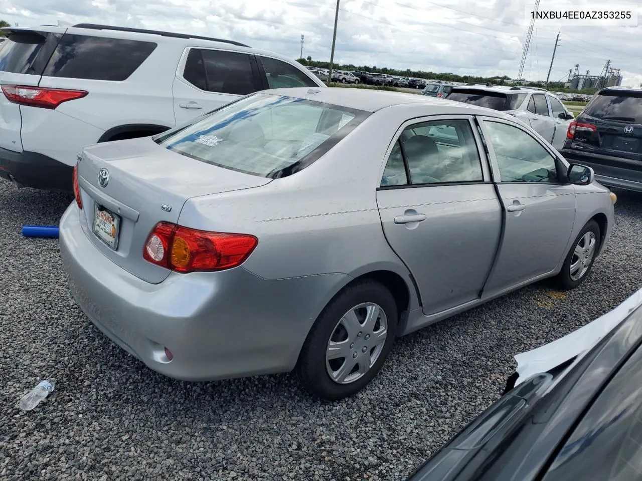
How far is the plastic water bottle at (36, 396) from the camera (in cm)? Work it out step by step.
Endpoints: (20, 409), (54, 379)
Real size ≈ 22.5 cm
Size in the image = √((54 - 20)² + (409 - 379)²) = 45 px
Focal length ≈ 530 px
Distance = focal length × real size / size in the image = 530 × 22.5 / 45 = 265.0 cm
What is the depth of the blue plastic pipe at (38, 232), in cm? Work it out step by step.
Endpoints: (21, 231), (58, 232)
Real size ≈ 33.0 cm
Size in the image = √((58 - 21)² + (232 - 231)²) = 37 px
Distance = focal length × real size / size in the image = 530 × 33.0 / 37 = 472.7 cm
